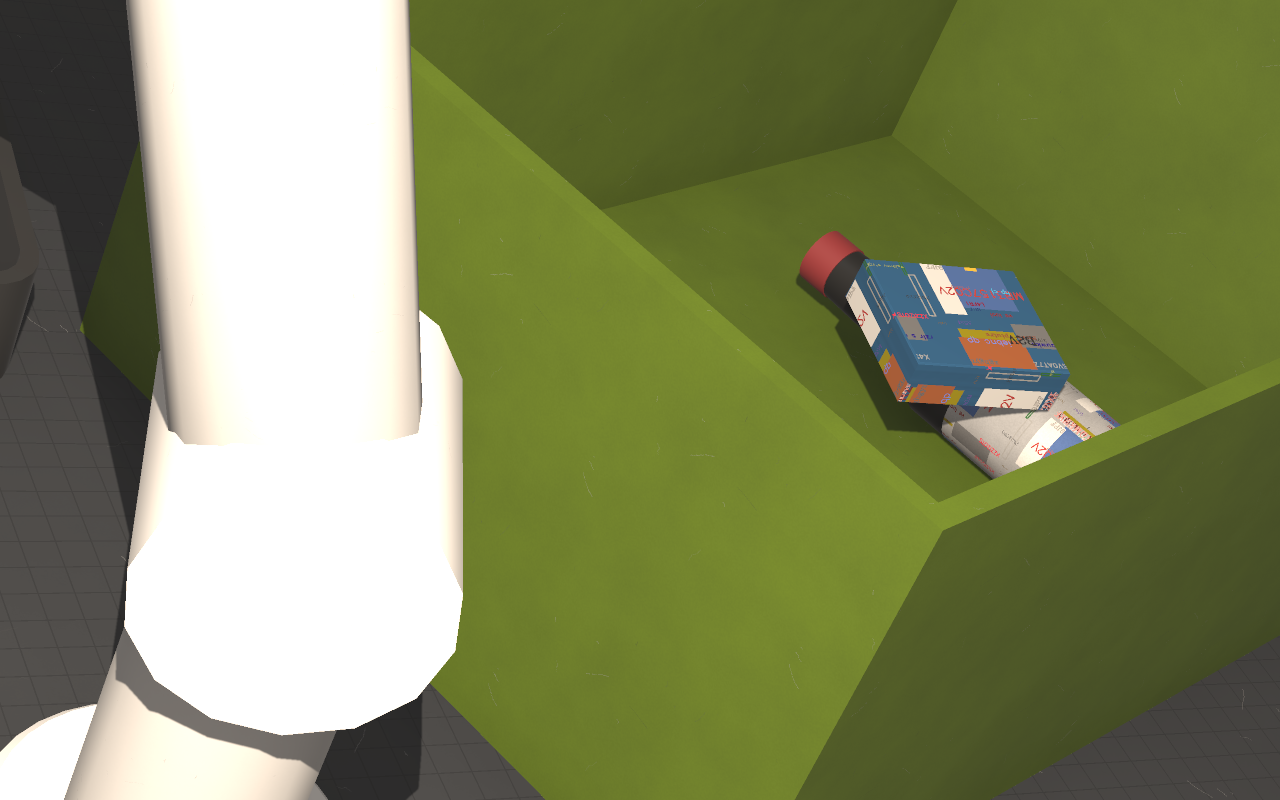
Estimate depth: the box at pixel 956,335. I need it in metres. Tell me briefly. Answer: Roughly 1.35 m.
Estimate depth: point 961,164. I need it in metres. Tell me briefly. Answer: Roughly 1.65 m.
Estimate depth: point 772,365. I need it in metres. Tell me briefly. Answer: Roughly 1.01 m.
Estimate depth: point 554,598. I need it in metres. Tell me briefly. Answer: Roughly 1.09 m.
